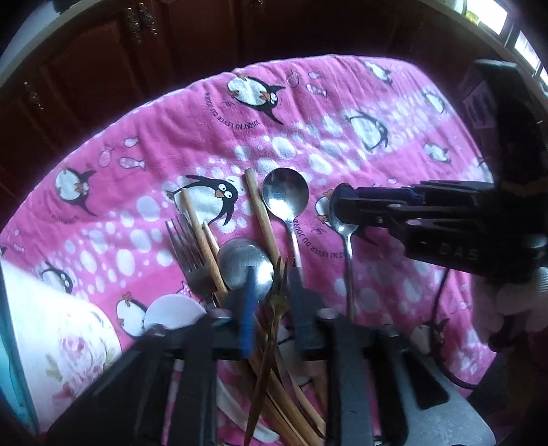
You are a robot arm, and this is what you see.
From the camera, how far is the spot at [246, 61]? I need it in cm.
67.7 centimeters or so.

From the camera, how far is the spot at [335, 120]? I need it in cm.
19.6 centimeters or so.

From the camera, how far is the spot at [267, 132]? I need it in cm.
18.1 centimeters or so.

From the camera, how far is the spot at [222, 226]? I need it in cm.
16.3 centimeters or so.

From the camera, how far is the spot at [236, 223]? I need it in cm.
16.5 centimeters or so.

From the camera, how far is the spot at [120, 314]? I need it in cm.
13.1 centimeters or so.

